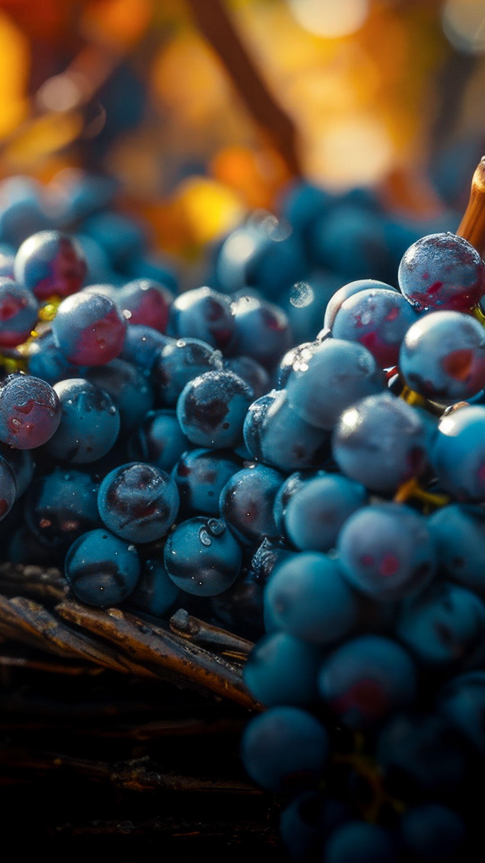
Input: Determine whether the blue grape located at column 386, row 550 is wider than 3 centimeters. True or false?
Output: False.
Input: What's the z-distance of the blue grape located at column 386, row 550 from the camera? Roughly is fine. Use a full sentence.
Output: In camera coordinates, the blue grape located at column 386, row 550 has a depth of 14 centimeters.
